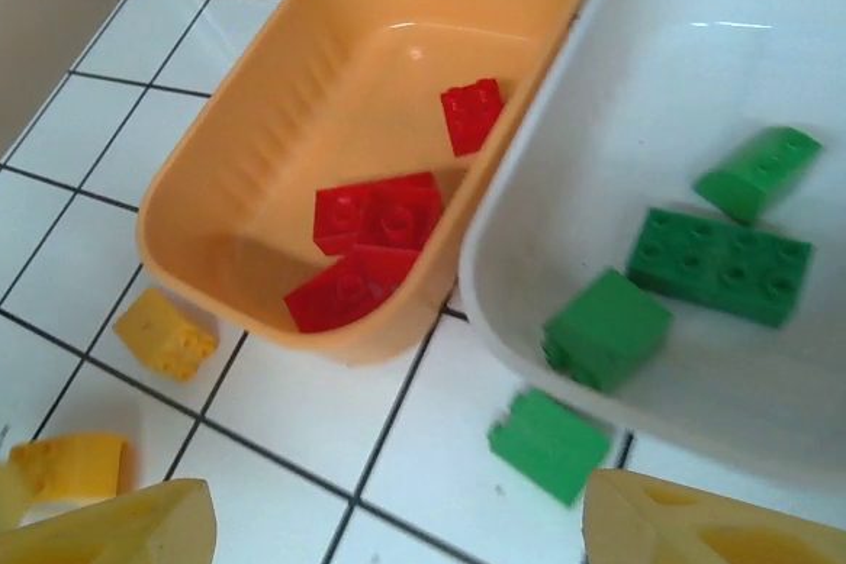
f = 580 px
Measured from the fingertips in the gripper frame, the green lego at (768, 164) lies 15.4 cm to the right, 1.7 cm up and 16.2 cm forward.
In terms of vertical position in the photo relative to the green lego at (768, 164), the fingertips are further down.
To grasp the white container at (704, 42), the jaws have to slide right.
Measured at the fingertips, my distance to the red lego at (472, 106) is 25.6 cm.
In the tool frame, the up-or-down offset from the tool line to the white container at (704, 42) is 5.8 cm up.
